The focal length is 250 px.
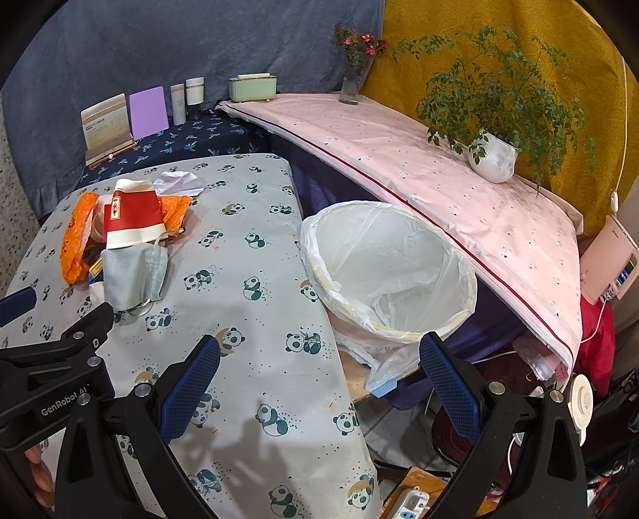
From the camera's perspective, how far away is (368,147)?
0.545m

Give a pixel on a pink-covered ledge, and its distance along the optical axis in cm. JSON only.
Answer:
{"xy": [419, 160], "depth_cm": 55.8}

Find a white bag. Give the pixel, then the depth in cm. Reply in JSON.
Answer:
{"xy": [383, 272], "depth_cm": 48.8}

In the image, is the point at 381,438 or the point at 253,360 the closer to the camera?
the point at 253,360

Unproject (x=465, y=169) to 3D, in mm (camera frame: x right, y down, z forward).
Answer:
(422, -290, 595)

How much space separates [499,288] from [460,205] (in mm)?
190

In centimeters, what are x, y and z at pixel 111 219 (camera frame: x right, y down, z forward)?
(-24.8, -5.8, 20.9)

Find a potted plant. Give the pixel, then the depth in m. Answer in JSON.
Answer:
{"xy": [493, 158], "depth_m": 0.518}

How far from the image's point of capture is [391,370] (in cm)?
29.7

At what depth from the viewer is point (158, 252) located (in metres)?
0.251

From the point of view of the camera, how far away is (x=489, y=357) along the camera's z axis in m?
0.517

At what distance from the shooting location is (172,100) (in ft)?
2.365

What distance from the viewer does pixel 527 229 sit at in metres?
0.427

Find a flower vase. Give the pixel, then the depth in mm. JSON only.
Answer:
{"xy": [354, 86], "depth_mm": 935}

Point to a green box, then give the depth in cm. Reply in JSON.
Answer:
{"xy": [253, 87], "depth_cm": 76.9}

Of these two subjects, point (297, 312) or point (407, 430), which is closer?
point (297, 312)

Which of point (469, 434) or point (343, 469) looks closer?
point (469, 434)

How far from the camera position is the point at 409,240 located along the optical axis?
424 millimetres

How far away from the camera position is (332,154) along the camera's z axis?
19.59 inches

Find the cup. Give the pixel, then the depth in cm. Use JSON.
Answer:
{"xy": [134, 218], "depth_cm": 23.3}

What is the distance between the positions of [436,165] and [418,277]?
0.329 metres

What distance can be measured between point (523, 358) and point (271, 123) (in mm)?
849

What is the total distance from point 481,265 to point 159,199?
1.720ft
